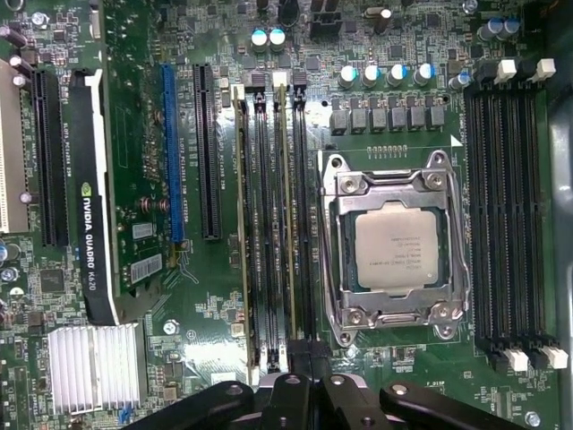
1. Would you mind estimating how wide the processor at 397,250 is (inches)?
I'd estimate 1.7 inches.
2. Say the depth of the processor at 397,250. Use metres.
About 0.185 metres.
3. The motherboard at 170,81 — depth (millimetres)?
Roughly 182 millimetres.
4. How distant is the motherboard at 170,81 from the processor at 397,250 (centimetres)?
14.7 centimetres
